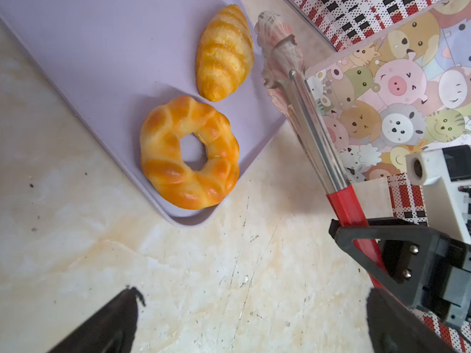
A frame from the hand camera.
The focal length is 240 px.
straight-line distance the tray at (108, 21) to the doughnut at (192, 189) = 0.162 m
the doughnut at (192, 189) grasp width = 0.098 m
